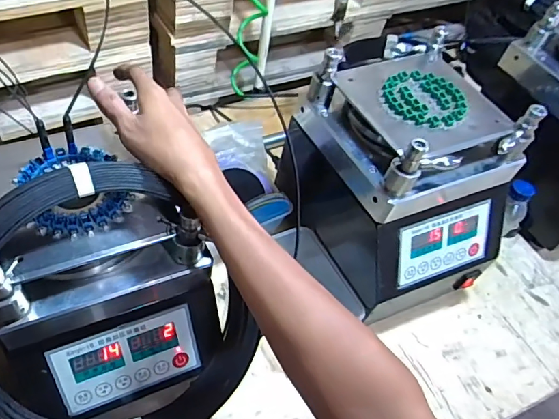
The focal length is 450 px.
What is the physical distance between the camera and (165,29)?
3.126 feet

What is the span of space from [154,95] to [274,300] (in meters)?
0.213

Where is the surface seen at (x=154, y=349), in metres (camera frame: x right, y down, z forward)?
(-0.137, 0.153, 0.462)

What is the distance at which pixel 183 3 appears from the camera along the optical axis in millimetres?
898

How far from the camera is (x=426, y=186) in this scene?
581 mm

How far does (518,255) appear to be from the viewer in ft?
2.855

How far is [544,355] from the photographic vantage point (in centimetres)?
74.3

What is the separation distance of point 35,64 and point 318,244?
0.635m

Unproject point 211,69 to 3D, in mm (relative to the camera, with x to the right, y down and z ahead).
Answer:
(-155, -296, 1021)

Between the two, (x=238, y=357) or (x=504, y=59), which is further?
(x=504, y=59)

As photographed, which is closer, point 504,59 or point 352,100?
point 352,100

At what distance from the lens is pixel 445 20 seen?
4.484ft

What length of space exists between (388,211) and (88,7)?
646mm

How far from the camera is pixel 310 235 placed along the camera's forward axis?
71.6 centimetres

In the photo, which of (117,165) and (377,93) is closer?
(117,165)

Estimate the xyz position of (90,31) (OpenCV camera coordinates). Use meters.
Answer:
(-0.355, -0.325, 0.845)

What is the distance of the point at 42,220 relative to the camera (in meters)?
0.390

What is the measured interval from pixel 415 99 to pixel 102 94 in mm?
384

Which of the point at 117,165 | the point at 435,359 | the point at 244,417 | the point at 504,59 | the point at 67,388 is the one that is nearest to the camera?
the point at 117,165

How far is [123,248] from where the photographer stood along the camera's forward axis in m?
0.407

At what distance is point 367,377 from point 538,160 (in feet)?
2.405

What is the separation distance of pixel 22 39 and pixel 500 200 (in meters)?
0.925

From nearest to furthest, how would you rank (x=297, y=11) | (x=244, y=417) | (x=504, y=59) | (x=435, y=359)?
1. (x=244, y=417)
2. (x=435, y=359)
3. (x=504, y=59)
4. (x=297, y=11)
